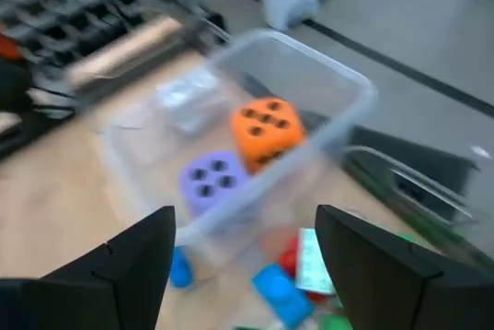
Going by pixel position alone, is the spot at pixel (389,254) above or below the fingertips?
In the picture, the spot at pixel (389,254) is below the fingertips.

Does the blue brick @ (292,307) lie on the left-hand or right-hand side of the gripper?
It's right for the blue brick @ (292,307).

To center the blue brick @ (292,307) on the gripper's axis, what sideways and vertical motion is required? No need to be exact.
Move 0.06 m to the right and 0.17 m down.

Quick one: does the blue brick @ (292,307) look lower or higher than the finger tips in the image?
In the image, the blue brick @ (292,307) appears lower than the finger tips.

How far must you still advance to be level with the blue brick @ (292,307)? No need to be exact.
Roughly 0.12 m.

